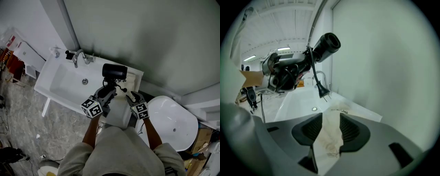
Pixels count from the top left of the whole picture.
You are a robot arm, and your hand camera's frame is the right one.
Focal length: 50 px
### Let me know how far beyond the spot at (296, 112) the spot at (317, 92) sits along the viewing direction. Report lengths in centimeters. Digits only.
23.7

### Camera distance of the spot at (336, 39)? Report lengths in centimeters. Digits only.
12.5

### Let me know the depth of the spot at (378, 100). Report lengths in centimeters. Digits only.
29.0

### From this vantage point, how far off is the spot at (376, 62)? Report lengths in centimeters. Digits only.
27.2

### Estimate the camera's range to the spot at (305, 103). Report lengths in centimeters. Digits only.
64.4

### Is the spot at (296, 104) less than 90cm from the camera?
Yes.

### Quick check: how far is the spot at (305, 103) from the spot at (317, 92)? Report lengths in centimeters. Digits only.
21.9

